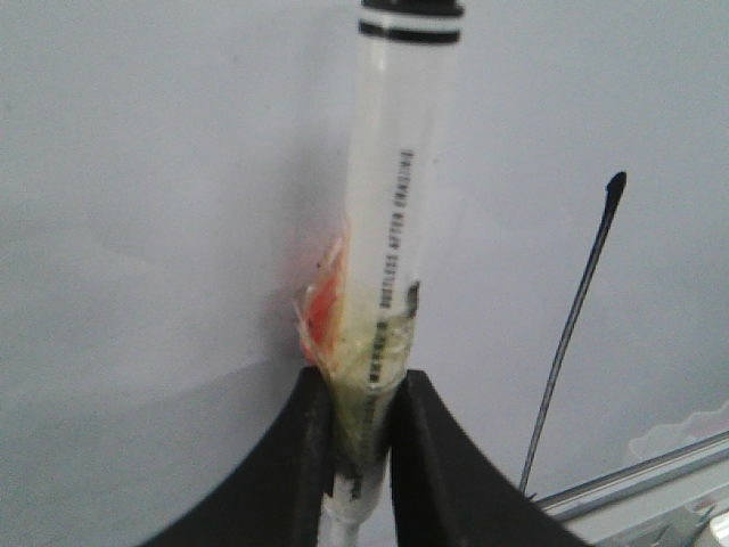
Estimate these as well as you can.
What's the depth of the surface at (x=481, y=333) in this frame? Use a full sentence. The surface at (x=481, y=333) is at a depth of 16.1 cm.
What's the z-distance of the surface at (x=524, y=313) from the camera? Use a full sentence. Seen from the camera, the surface at (x=524, y=313) lies at a depth of 16.4 cm.
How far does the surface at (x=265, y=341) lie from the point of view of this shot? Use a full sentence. Along the camera's viewing axis, the surface at (x=265, y=341) is 13.2 cm out.
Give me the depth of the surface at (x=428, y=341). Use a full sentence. The surface at (x=428, y=341) is at a depth of 15.4 cm.
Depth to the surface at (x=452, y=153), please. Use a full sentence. The estimated depth of the surface at (x=452, y=153) from the camera is 12.3 cm.
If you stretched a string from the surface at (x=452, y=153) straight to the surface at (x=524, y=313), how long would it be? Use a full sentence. The direct distance between the surface at (x=452, y=153) and the surface at (x=524, y=313) works out to 6.3 cm.
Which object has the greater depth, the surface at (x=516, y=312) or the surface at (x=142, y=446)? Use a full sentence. Ranking the surface at (x=516, y=312) and the surface at (x=142, y=446) by depth, the farther comes out as the surface at (x=516, y=312).
